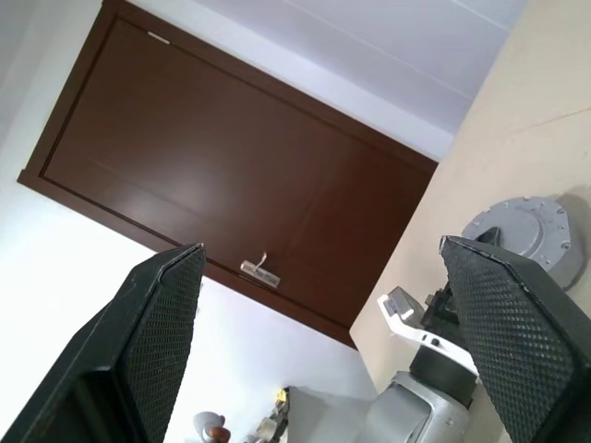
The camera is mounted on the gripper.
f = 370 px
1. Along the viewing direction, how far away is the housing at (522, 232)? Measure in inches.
11.5
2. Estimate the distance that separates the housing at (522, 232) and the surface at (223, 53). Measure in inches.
46.7
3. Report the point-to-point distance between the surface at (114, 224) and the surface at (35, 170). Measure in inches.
12.7
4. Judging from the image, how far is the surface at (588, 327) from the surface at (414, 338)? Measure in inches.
9.2
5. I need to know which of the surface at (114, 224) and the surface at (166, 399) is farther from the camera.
surface at (114, 224)
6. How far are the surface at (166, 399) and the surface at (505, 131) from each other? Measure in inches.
22.1
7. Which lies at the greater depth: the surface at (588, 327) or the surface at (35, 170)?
surface at (35, 170)
